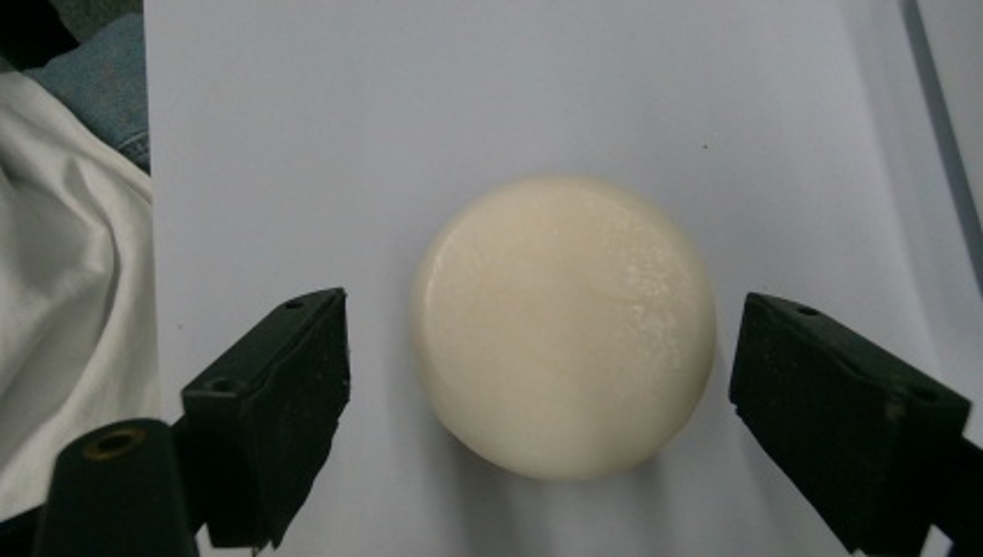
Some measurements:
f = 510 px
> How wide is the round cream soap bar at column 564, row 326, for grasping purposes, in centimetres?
around 6 centimetres
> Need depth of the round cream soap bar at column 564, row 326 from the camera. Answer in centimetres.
around 10 centimetres
